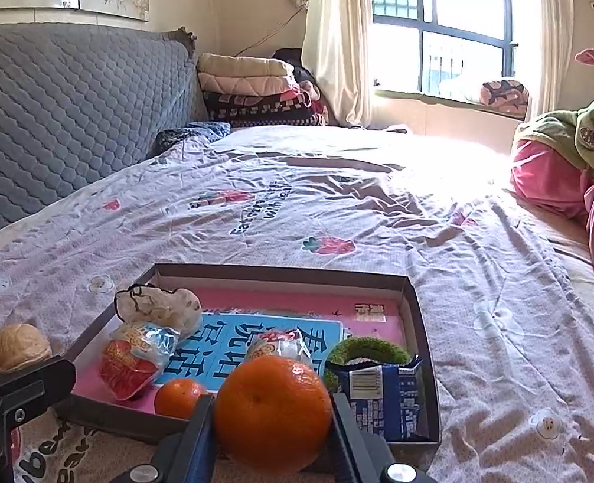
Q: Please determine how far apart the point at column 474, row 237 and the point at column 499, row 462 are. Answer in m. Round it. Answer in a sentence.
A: The segment joining the point at column 474, row 237 and the point at column 499, row 462 has a length of 0.42 m.
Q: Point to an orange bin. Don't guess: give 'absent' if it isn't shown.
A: absent
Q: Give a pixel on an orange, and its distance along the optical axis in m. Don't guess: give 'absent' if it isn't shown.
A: column 272, row 415, 0.09 m
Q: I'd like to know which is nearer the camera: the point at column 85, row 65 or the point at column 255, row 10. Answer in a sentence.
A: Comparing the point at column 85, row 65 with the point at column 255, row 10, the nearer to the camera is the point at column 85, row 65.
